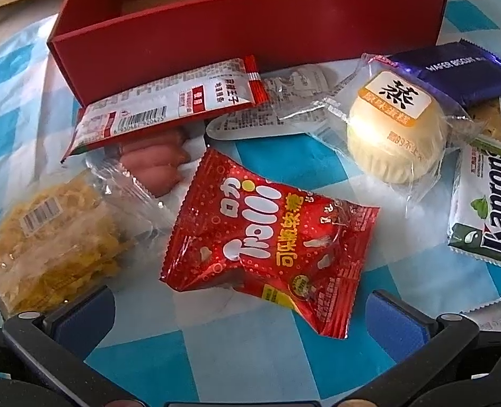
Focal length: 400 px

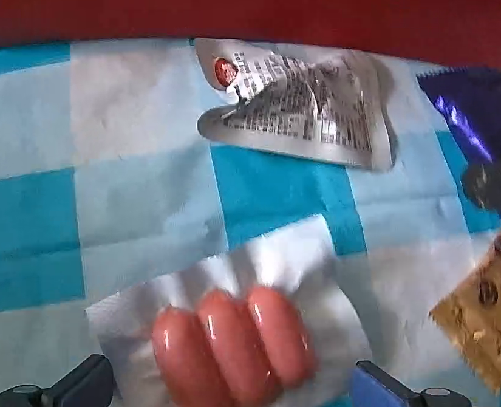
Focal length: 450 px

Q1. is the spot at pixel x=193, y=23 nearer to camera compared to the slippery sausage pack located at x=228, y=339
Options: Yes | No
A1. No

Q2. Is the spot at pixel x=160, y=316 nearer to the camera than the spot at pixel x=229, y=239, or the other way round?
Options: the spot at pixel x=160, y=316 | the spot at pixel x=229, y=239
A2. the spot at pixel x=160, y=316

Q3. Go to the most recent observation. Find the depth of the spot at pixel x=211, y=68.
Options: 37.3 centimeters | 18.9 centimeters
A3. 18.9 centimeters

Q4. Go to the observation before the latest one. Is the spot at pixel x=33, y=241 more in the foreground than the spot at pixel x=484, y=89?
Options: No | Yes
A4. Yes

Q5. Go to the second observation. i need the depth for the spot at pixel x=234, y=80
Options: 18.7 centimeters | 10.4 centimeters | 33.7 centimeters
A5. 18.7 centimeters

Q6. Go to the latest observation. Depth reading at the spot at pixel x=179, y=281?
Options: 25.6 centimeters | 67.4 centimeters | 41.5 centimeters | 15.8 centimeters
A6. 15.8 centimeters

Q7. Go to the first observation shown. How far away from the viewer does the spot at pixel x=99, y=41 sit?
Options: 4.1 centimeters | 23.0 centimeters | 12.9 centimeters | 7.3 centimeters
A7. 23.0 centimeters

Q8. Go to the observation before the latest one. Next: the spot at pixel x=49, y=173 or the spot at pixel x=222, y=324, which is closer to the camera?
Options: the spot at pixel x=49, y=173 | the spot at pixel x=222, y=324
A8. the spot at pixel x=222, y=324

